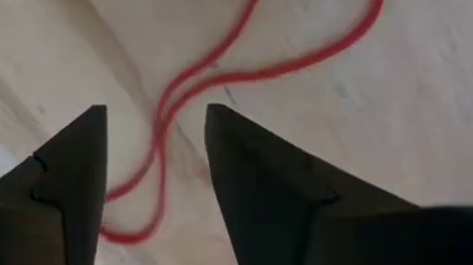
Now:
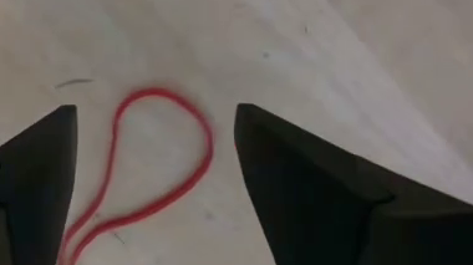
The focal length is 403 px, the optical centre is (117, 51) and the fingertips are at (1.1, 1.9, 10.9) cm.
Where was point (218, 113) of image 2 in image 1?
out of view
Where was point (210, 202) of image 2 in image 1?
[348, 76]
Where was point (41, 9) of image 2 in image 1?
out of view
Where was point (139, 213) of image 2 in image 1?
[263, 72]
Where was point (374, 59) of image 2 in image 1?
out of view
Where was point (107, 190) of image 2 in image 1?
[233, 44]
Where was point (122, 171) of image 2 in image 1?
[260, 21]
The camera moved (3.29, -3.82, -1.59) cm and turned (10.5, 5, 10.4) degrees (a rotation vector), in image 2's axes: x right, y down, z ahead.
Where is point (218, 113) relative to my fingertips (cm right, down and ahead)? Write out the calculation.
Same point in image 1: out of view, so can't triangulate
Depth by eye ≈ 14.6 cm
Right of the camera = (x - centre x) · depth / focal length = (218 - 117) · 14.6 / 403 = 3.7 cm
Down from the camera = (y - centre y) · depth / focal length = (113 - 51) · 14.6 / 403 = 2.2 cm
From the fingertips = (right, down, depth) - fingertips = (3.7, 2.2, 14.6) - (1.1, 1.9, 10.9) = (2.6, 0.3, 3.7) cm
If I closed now, would that point be between the fingertips? no
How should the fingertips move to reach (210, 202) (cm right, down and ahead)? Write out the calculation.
Same point in image 1: (348, 76)
Lens distortion: small
Without the rotation = (348, 76) rotated by (-10.5, -5, -10.4) degrees = (314, 110)
Shift in x = 314 - 210 = 104 px
Pixels from centre = 314 - 117 = 197 px
Depth = (focal length · move right - pixels from centre · move ahead) / shift = (403 · 3.29 - 197 · (-1.59)) / 104 = (1325.87 - (-313.23)) / 104 = 1639.1 / 104 = 15.8 cm
Right of the camera = (x - centre x) · depth / focal length = (210 - 117) · 15.8 / 403 = 3.6 cm
Down from the camera = (y - centre y) · depth / focal length = (202 - 51) · 15.8 / 403 = 5.9 cm
From the fingertips = (right, down, depth) - fingertips = (3.6, 5.9, 15.8) - (1.1, 1.9, 10.9) = (2.5, 4.0, 4.9) cm
If I closed now, would that point be between the fingertips? no
